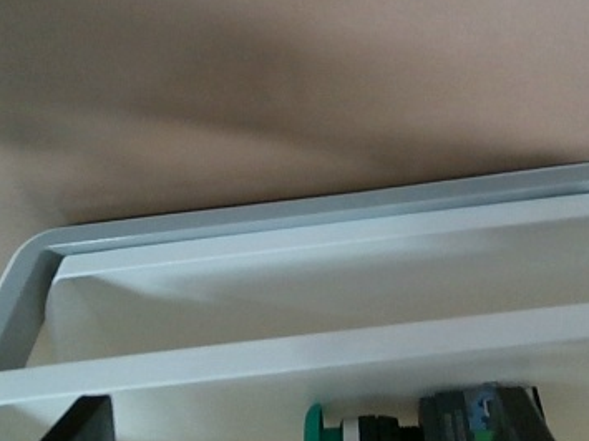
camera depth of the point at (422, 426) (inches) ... 8
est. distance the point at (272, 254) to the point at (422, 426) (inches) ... 4
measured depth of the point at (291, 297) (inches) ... 11
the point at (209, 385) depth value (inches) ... 8
